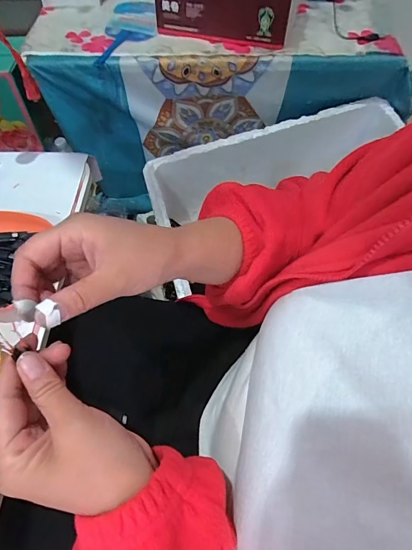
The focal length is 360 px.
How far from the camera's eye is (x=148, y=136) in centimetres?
84.0

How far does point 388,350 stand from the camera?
226mm

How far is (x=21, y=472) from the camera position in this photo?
0.632ft

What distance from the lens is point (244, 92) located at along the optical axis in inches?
28.91

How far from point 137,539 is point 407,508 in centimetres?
13.4

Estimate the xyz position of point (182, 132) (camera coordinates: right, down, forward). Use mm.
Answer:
(-57, -320, 812)

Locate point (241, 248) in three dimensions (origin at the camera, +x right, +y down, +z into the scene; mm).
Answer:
(29, -23, 322)

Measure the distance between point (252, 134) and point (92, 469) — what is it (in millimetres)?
686

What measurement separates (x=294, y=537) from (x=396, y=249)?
0.570 ft

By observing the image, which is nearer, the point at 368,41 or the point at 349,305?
the point at 349,305

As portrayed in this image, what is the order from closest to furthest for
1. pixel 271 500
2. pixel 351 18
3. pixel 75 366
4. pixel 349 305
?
1. pixel 271 500
2. pixel 349 305
3. pixel 75 366
4. pixel 351 18

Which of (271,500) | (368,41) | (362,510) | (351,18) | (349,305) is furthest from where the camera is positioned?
(351,18)

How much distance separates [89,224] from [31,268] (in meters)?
0.049

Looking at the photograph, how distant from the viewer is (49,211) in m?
0.494

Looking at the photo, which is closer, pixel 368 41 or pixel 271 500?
pixel 271 500

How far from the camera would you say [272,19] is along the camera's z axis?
25.05 inches

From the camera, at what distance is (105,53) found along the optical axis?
0.662m

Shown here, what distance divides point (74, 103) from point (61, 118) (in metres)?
0.056

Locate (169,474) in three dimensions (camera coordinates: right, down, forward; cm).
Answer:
(-2.3, 12.0, 21.7)

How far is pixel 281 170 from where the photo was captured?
83.8cm

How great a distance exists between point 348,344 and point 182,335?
27.4cm

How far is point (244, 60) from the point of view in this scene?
677 millimetres

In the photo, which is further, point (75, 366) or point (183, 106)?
point (183, 106)
